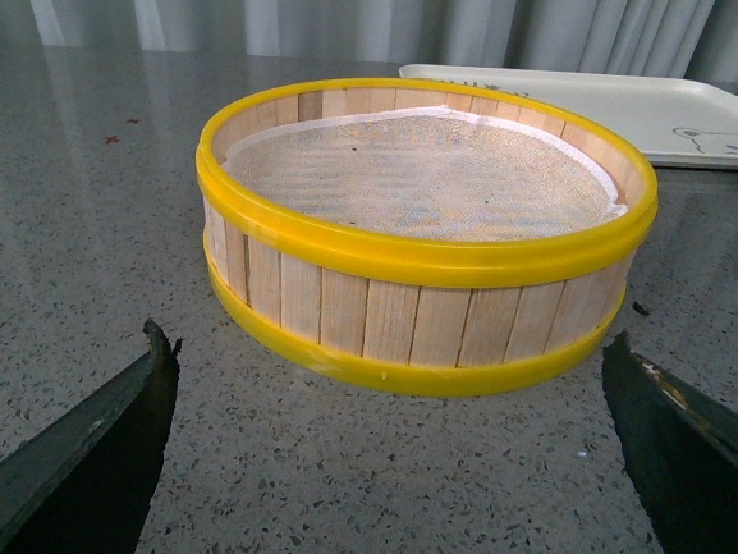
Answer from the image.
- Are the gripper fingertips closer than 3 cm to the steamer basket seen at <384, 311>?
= Nope.
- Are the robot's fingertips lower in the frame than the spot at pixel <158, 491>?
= Nope.
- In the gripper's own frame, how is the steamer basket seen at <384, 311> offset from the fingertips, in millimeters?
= right 7, down 38, forward 69
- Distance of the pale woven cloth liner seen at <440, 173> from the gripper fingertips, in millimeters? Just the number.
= 228
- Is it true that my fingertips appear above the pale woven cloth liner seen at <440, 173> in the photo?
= Nope.
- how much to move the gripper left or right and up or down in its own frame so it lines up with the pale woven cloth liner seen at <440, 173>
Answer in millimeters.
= right 53, down 44
